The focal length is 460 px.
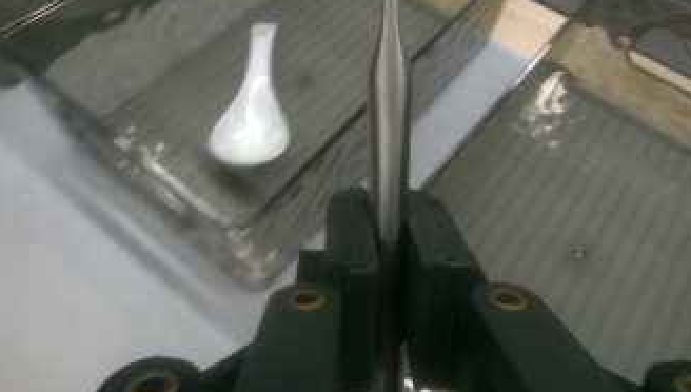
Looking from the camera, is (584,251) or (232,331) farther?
(584,251)

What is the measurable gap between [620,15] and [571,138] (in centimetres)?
7.8

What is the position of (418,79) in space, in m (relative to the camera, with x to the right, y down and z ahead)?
(0.038, -0.061, 0.241)

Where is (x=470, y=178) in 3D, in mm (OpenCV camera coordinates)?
(74, -11, 274)

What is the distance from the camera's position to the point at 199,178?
0.26 meters

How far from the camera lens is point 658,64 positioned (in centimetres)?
28.5

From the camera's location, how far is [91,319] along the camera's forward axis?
0.22 m

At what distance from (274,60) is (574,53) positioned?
0.20 metres

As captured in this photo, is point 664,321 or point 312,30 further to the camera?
point 312,30

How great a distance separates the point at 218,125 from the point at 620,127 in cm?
25.9

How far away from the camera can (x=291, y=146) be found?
0.28 meters

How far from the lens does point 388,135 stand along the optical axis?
87 millimetres

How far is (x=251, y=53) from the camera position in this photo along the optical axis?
29.0cm

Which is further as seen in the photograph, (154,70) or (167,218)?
(154,70)

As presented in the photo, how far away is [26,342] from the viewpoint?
20.9cm

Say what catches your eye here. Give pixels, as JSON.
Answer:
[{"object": "slim metal utensil handle", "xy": [386, 100]}]

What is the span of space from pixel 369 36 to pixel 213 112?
0.416 ft

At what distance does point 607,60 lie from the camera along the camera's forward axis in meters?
0.30
